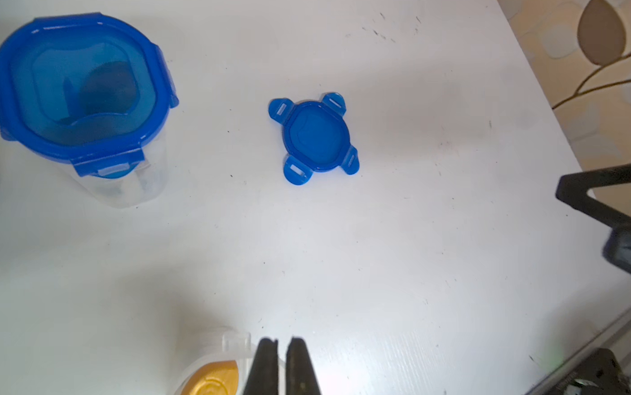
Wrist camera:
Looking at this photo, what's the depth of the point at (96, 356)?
Roughly 232 mm
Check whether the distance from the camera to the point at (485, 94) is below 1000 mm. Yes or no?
Yes
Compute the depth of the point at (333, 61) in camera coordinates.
Roughly 406 mm
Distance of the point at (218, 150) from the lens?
Roughly 313 mm
